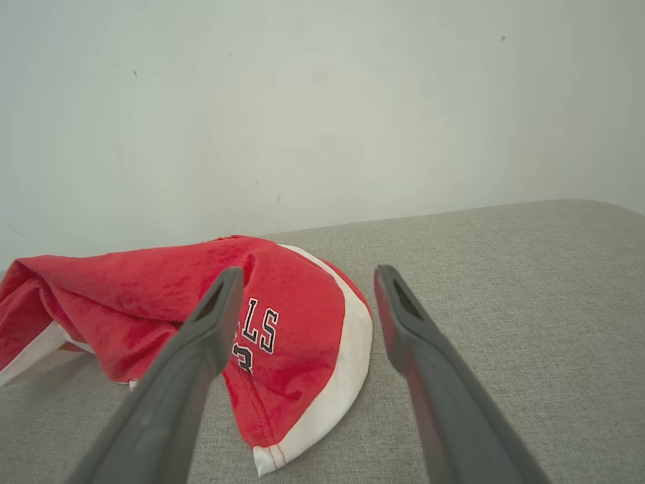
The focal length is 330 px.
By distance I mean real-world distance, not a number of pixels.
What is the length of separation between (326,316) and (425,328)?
131 mm

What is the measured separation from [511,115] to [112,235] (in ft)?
2.47

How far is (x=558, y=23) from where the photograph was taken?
1.488 feet

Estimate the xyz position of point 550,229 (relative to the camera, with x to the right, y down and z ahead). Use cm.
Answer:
(24.8, -1.3, 35.9)

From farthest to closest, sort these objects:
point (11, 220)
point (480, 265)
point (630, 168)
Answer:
point (11, 220), point (630, 168), point (480, 265)

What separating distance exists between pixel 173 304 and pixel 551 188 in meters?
0.61

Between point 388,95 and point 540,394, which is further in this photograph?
point 388,95

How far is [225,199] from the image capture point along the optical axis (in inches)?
23.75

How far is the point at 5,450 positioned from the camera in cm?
20.6

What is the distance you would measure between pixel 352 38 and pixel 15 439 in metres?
0.57

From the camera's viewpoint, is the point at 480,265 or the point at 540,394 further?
the point at 480,265

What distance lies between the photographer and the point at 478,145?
53.5 centimetres

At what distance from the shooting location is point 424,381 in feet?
0.24

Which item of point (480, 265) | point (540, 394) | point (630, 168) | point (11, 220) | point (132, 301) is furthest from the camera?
point (11, 220)

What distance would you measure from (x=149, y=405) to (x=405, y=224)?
38.9 centimetres

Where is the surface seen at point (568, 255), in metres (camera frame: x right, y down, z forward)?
(0.231, 0.013, 0.308)

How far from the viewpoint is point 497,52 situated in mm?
475

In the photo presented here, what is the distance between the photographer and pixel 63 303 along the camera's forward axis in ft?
0.72

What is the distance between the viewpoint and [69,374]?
255 millimetres

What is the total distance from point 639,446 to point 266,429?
19.5 centimetres

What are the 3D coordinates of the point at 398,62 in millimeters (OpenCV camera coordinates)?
(112, -268, 490)

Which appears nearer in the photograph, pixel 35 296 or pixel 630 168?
pixel 35 296

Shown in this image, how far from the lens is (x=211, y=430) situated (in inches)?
7.91
